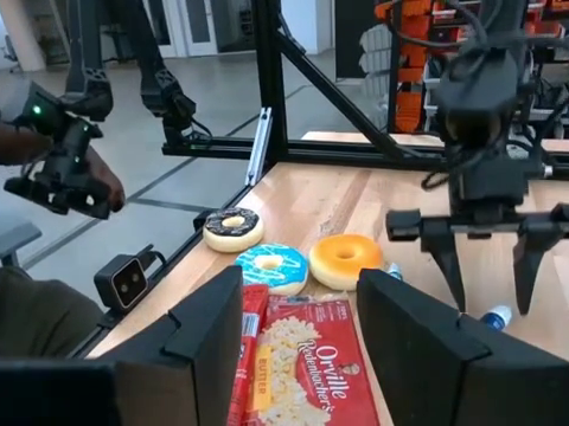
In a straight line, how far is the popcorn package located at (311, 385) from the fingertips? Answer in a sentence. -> The distance from the fingertips to the popcorn package located at (311, 385) is 8 inches.
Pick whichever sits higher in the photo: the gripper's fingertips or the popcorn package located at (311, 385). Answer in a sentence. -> The gripper's fingertips are higher in the photo.
